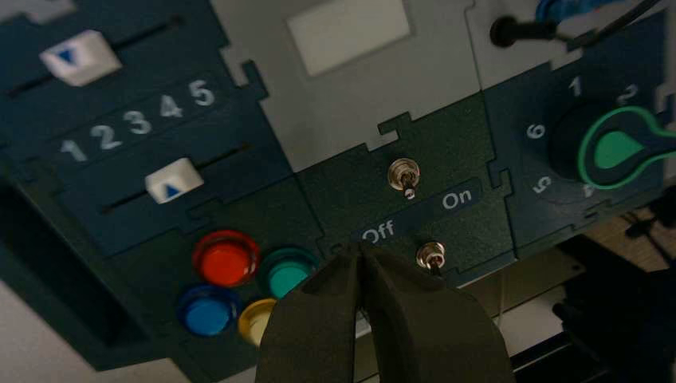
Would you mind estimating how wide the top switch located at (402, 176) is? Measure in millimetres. 15 millimetres
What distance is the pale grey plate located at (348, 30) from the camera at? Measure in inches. 5.8 inches
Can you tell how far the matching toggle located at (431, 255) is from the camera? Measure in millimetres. 190 millimetres
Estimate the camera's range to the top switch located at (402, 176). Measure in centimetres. 17.0 centimetres
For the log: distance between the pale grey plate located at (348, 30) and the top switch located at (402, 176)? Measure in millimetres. 71 millimetres
